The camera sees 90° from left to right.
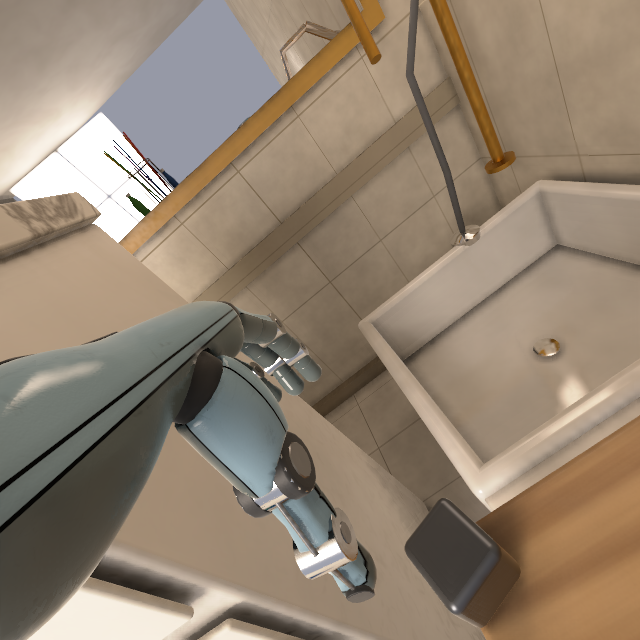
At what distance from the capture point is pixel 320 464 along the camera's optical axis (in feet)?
2.153

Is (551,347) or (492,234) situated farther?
(492,234)

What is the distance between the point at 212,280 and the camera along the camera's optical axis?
1.371 m

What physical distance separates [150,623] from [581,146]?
1.390 metres

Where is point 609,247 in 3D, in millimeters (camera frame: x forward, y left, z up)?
(1012, -926, 232)

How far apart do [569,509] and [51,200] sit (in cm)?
72.1

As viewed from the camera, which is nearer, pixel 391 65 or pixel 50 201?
pixel 50 201

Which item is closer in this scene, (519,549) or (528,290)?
(519,549)

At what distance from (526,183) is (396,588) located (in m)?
1.408

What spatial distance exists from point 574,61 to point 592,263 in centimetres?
60.8

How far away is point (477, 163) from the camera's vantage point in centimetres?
139.0

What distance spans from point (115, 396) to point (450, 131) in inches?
62.46

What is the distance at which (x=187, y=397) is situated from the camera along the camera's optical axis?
0.097 metres

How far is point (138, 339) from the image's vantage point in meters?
0.086

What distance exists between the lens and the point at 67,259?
43.3 cm

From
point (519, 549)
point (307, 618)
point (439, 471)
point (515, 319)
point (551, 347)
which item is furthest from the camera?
point (439, 471)

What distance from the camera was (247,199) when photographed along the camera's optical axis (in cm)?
126.0

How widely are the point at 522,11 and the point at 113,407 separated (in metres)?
1.266

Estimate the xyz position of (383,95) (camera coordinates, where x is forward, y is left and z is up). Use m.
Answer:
(1.202, -0.241, 0.852)

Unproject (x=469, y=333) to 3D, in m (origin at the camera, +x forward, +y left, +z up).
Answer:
(1.205, -0.569, -0.051)

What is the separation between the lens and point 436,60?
3.898 feet

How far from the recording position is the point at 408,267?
1541mm

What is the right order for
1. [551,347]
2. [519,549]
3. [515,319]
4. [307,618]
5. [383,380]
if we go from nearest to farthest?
[519,549], [307,618], [551,347], [515,319], [383,380]
